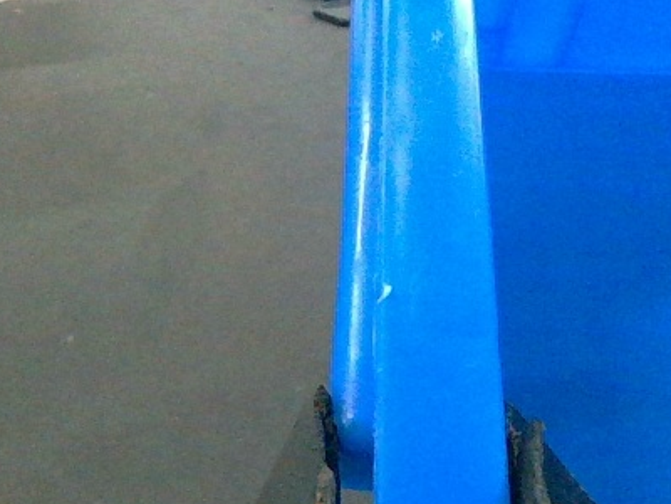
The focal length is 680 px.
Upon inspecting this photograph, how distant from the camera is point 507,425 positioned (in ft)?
0.278

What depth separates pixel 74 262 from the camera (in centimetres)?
62.2

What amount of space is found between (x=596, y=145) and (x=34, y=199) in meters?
0.597

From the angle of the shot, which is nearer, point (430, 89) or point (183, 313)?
point (430, 89)

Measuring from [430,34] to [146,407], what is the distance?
41.6cm

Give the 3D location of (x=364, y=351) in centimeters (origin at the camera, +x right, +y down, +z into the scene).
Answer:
(0.4, 1.3, 8.6)

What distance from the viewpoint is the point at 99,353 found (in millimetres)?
520

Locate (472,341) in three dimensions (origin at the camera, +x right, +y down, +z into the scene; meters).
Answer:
(0.016, 0.011, 0.080)

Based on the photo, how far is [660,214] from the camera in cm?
27.7

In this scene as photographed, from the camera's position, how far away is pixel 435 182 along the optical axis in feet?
0.304

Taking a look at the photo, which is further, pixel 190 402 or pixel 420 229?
pixel 190 402

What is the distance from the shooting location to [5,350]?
528 mm

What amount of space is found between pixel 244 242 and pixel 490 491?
22.82 inches

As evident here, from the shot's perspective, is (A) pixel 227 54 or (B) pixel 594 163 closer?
(B) pixel 594 163

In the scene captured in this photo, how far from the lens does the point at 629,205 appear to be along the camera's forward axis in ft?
0.914

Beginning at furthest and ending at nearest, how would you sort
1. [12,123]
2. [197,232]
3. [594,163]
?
[12,123], [197,232], [594,163]

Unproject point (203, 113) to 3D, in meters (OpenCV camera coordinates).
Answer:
(-0.164, -0.174, 0.863)

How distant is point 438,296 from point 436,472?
2.1cm

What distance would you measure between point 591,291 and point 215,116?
67.2cm

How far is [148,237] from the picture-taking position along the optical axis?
65.3cm

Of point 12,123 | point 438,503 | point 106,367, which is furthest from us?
point 12,123

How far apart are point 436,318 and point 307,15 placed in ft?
3.733

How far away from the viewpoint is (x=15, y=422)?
46.5 centimetres
